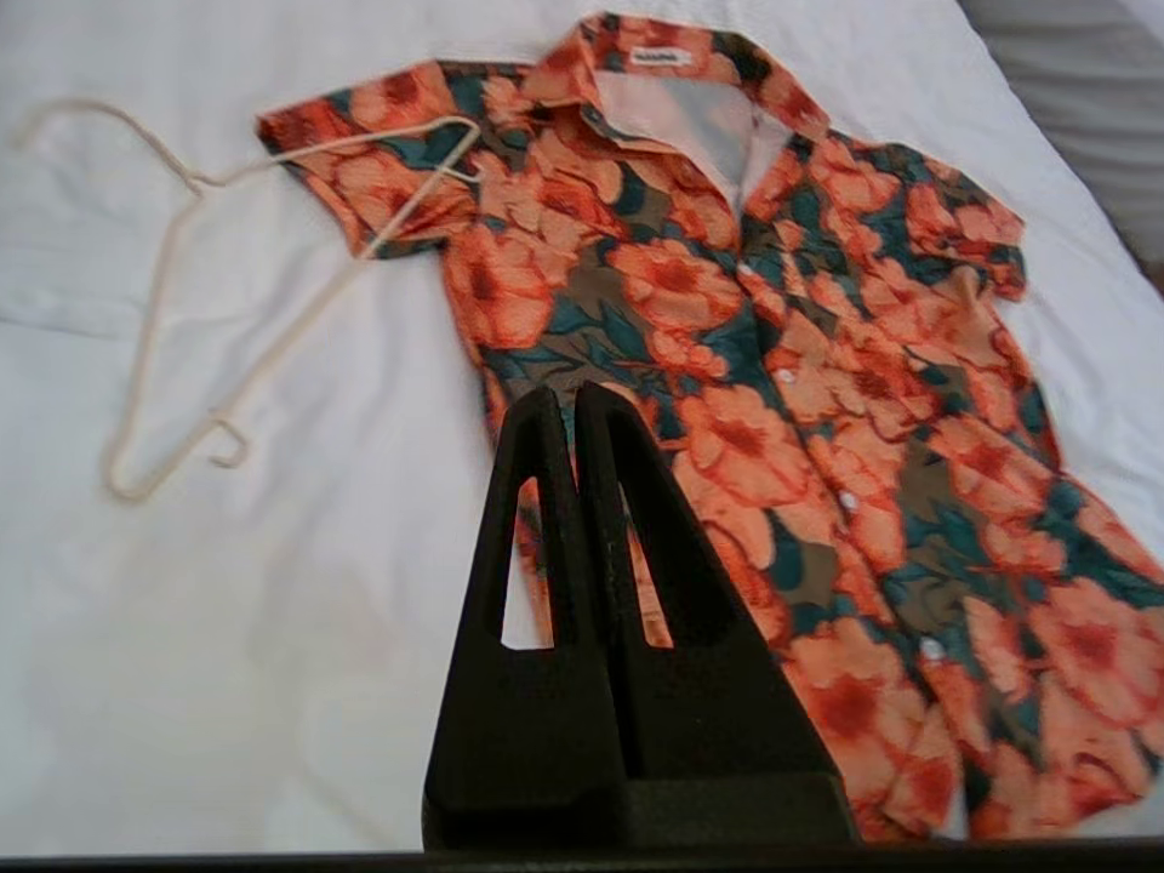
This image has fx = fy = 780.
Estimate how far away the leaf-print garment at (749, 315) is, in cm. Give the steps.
Real span ≈ 70.0 cm
Opposite edges: (520, 64), (1161, 766)
Span in pixels = √((1161 − 520)² + (766 − 64)²) = 951 px
Depth = focal length × real span / span in pixels = 780 × 70.0 / 951 = 57.4 cm
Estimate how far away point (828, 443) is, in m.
0.549
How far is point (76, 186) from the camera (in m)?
0.458
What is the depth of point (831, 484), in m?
0.528
